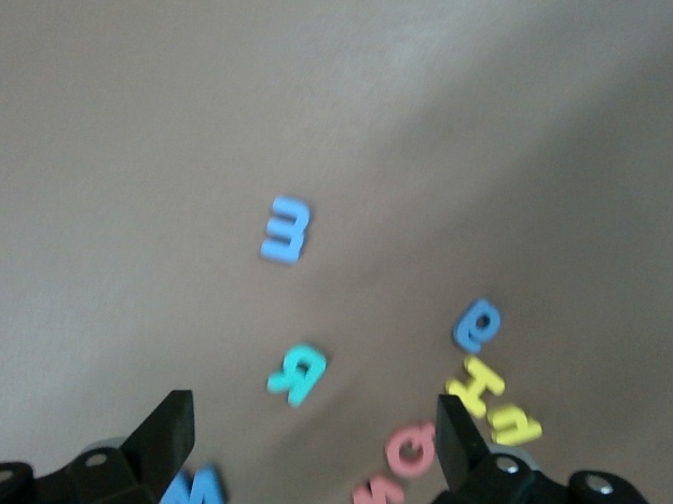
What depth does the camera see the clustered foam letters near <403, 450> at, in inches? The depth is 11.2 in.
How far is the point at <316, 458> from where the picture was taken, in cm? It's 27.9 cm away.
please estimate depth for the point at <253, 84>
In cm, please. 26.1 cm.
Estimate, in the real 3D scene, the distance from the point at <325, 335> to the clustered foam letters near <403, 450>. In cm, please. About 9.9 cm apart.
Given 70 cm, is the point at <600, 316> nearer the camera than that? yes
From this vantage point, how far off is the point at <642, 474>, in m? The depth is 0.306 m.
